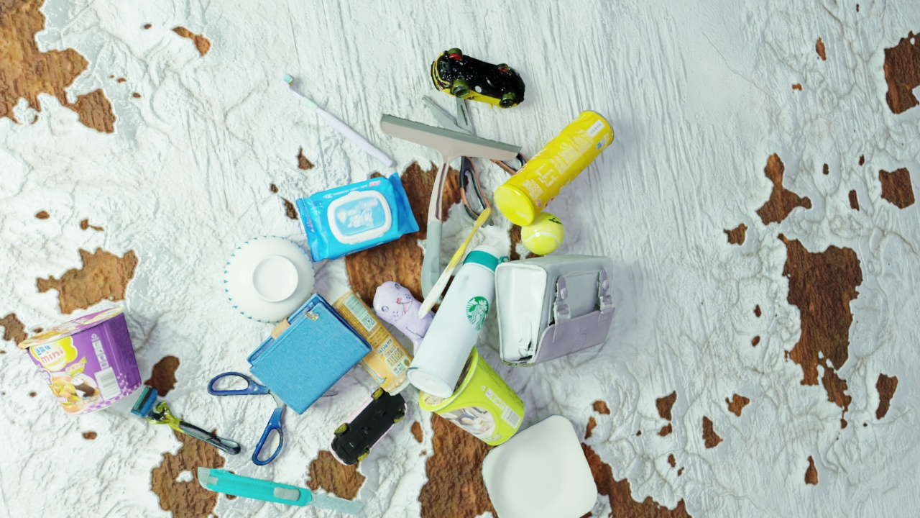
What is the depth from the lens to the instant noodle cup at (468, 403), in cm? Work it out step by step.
Edge pixels: (461, 372), (515, 433)
Actual span parallel to the image plane: about 11.4 cm
Span in the image = sqrt((515 - 461)^2 + (433 - 372)^2) = 81 px
Focal length: about 660 px
Depth = focal length * actual span / span in the image = 660 * 11.4 / 81 = 92.9 cm
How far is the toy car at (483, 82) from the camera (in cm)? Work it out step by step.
Edge pixels: (431, 64), (524, 94)
Actual span parallel to the image plane: about 14.5 cm
Span in the image = sqrt((524 - 431)^2 + (94 - 64)^2) = 98 px
Depth = focal length * actual span / span in the image = 660 * 14.5 / 98 = 97.7 cm
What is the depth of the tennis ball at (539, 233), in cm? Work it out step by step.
Edge pixels: (526, 248), (561, 221)
Actual span parallel to the image plane: about 6.6 cm
Span in the image = sqrt((561 - 526)^2 + (248 - 221)^2) = 44 px
Depth = focal length * actual span / span in the image = 660 * 6.6 / 44 = 99.0 cm
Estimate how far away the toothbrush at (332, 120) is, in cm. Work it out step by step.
Edge pixels: (283, 78), (391, 167)
Actual span parallel to the image plane: about 19.5 cm
Span in the image = sqrt((391 - 283)^2 + (167 - 78)^2) = 140 px
Depth = focal length * actual span / span in the image = 660 * 19.5 / 140 = 91.9 cm
